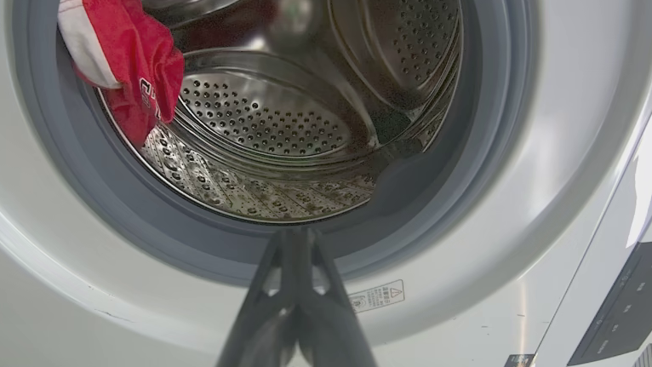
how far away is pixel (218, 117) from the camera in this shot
70.9 cm, roughly.
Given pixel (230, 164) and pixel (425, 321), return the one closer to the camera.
That's pixel (425, 321).
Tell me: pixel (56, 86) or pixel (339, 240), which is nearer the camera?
Pixel (56, 86) is closest.
